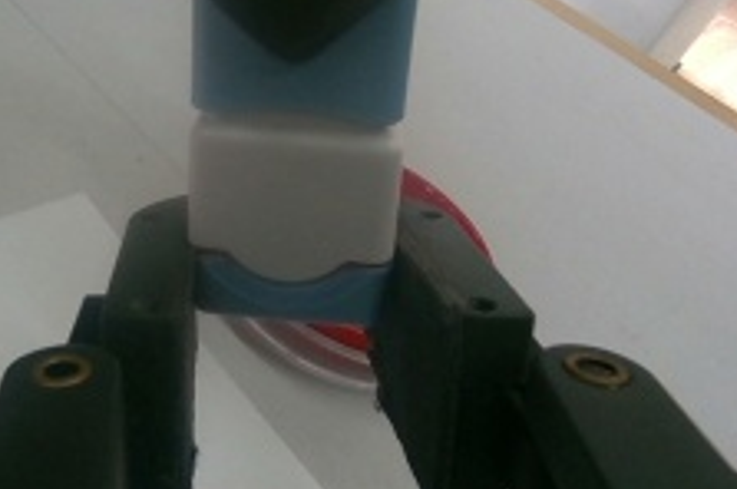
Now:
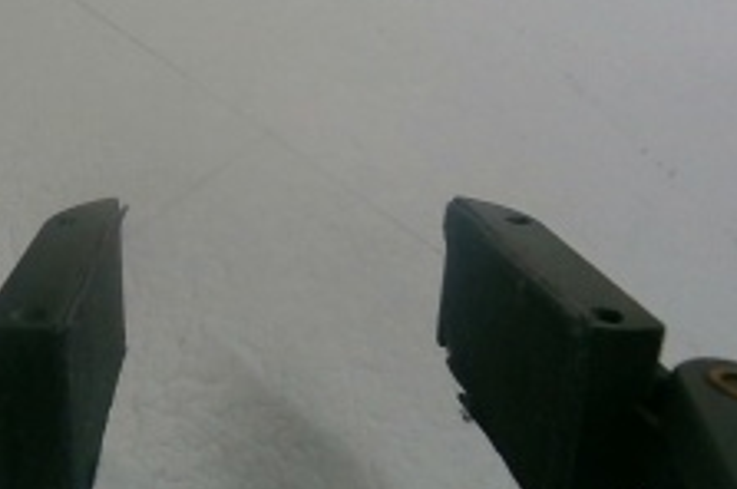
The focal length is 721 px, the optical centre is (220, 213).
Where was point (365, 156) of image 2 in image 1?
out of view
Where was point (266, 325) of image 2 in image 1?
out of view
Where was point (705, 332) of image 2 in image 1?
out of view
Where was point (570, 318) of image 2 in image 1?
on the gripper
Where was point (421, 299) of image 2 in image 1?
out of view
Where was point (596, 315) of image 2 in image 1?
on the gripper
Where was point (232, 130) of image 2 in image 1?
out of view
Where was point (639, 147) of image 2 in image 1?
out of view
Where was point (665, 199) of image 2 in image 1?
out of view
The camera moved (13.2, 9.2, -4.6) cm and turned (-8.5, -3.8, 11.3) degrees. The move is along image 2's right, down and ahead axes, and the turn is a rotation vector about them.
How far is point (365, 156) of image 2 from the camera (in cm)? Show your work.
Match in image 1: out of view, so can't triangulate
Estimated depth ~ 18.0 cm
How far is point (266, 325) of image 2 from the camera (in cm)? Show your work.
Match in image 1: out of view, so can't triangulate
Estimated depth ~ 14.6 cm
